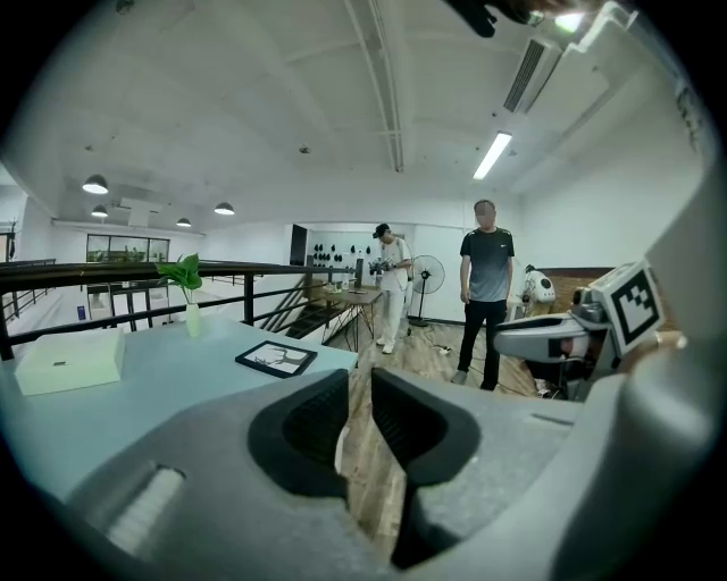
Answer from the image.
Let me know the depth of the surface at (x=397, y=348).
2328 millimetres
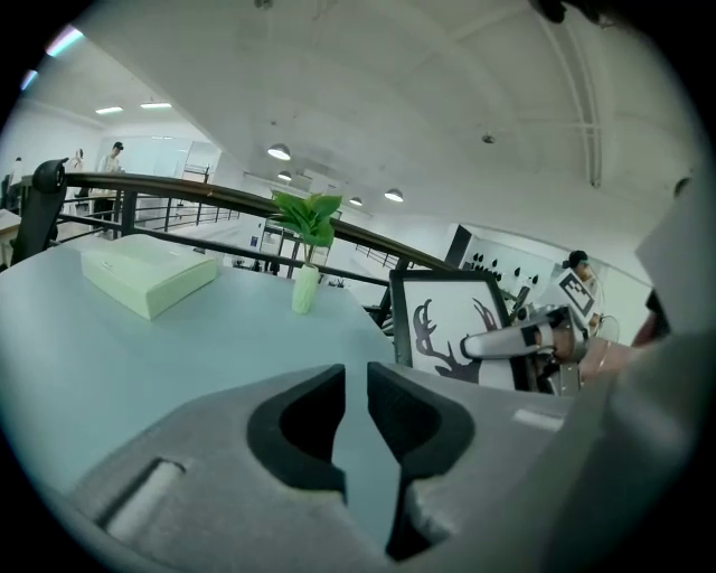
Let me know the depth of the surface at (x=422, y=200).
4758 millimetres
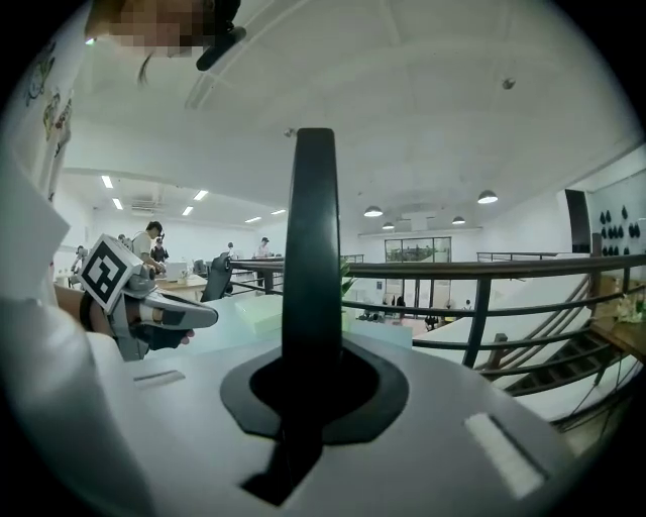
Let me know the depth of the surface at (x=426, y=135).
2329 millimetres
